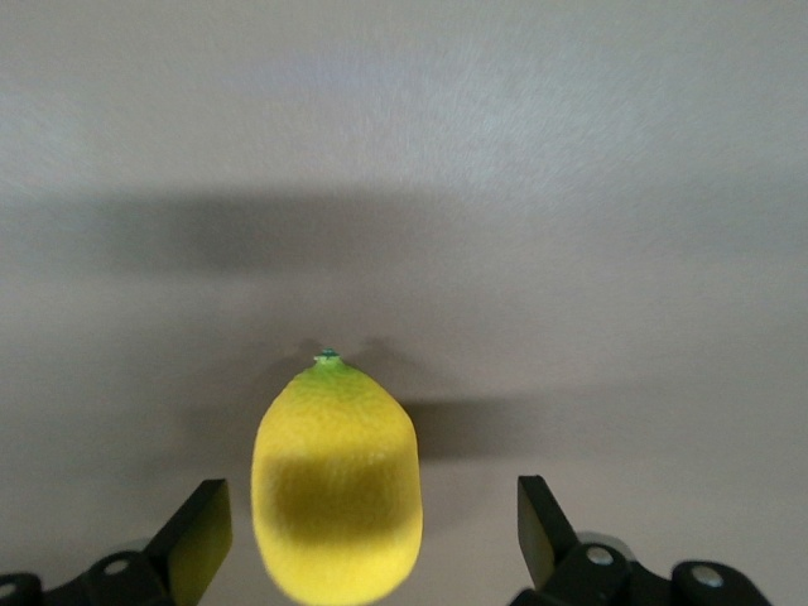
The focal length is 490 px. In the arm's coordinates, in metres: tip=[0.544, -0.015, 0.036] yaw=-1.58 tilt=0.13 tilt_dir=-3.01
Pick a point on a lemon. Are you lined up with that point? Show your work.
Lemon: at (337, 514)
Spot straight below the gripper: (374, 482)
Gap right in the picture ≈ -0.011 m
Gap up in the picture ≈ -0.001 m
Picture right, in the arm's axes = (cos(yaw), sin(yaw)) = (cos(-1.58), sin(-1.58)) = (-0.009, -1.000)
Picture up, in the arm's axes = (-sin(yaw), cos(yaw)) = (1.000, -0.009)
Move = gap right × picture right + gap up × picture up = -0.011 × (-0.009, -1.000) + (-0.001) × (1.000, -0.009) = (-0.001, 0.011) m
Target = tip + move = (0.544, -0.015) + (-0.001, 0.011) = (0.543, -0.004) m
Length of the move = √((-0.001)² + 0.011²) = 0.011 m
Lined up (within 0.02 m)? 0.011 < 0.02, so yes
